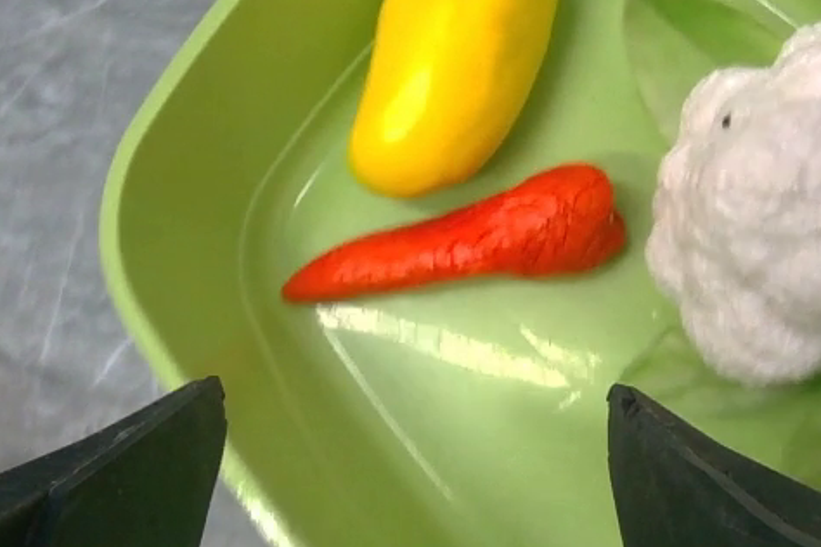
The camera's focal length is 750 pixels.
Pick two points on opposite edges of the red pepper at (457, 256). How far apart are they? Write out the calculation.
Physical size ≈ 12.4 cm
Opposite edges: (324, 301), (613, 204)
Size in pixels = sqrt((613 - 324)^2 + (301 - 204)^2) = 305 px
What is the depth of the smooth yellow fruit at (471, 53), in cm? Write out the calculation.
Physical size ≈ 6.3 cm
Opposite edges: (377, 31), (538, 70)
Size in pixels = sqrt((538 - 377)^2 + (70 - 31)^2) = 166 px
Distance = focal length * physical size / size in pixels = 750 * 6.3 / 166 = 28.5 cm
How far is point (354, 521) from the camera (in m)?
0.265
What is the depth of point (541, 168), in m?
0.305
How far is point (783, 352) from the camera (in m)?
0.217
